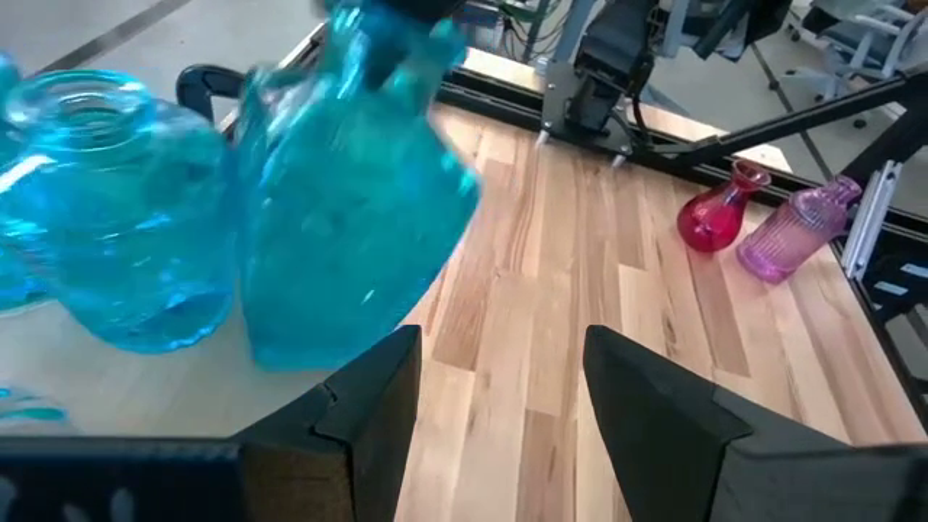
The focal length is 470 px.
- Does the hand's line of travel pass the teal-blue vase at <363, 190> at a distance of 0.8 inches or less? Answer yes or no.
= No.
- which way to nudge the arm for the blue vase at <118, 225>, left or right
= left
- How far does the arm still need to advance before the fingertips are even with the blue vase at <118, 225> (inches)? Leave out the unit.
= 1.2
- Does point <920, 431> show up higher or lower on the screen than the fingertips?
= Lower.
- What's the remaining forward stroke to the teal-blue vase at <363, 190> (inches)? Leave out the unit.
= 1.0
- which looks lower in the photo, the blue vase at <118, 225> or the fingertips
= The fingertips.
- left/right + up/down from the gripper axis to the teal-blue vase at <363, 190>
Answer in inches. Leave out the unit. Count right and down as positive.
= -1.5, -1.2
